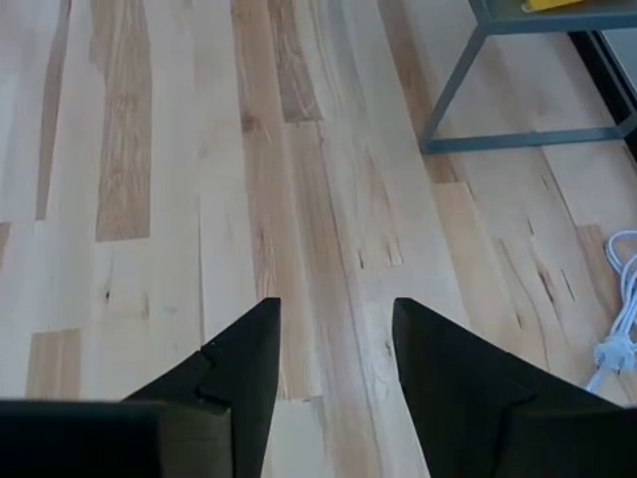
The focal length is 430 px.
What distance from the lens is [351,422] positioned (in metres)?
0.33

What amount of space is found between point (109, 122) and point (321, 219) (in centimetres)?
22.9

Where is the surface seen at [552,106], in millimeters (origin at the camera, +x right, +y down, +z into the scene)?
(255, -144, 481)

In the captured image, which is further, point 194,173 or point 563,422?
point 194,173

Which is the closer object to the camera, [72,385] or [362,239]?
[72,385]

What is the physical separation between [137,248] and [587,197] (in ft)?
1.41

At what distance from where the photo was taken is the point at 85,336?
0.33 meters

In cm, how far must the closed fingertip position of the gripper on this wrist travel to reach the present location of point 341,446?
24.8

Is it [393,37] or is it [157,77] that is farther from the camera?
[393,37]

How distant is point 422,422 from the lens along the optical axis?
8.7 centimetres

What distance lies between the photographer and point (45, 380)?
31.1 centimetres

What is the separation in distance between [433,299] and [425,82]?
246 mm

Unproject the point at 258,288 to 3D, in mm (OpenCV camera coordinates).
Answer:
(-51, 42, 360)

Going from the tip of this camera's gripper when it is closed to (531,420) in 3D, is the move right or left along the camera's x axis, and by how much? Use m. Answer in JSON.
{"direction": "right", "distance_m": 0.021}

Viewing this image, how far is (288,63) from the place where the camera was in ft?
1.53

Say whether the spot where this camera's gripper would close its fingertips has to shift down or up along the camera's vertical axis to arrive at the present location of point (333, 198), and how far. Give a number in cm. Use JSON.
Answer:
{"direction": "up", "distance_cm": 5.7}

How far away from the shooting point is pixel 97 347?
325 mm

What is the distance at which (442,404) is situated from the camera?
78mm

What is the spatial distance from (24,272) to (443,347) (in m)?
0.38

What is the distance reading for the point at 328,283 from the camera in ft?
1.21

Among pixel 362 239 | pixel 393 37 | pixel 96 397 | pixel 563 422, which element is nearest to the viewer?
pixel 563 422

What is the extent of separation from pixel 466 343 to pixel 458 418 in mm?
13

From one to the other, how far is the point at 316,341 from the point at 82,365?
181mm

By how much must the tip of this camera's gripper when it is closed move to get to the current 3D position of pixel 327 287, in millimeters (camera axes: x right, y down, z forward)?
(2, 22, 258)

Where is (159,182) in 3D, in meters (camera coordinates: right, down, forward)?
(-0.147, -0.052, 0.390)

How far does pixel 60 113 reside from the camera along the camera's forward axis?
40.9 cm

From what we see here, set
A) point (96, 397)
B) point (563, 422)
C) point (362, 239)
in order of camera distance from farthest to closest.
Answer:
1. point (362, 239)
2. point (96, 397)
3. point (563, 422)
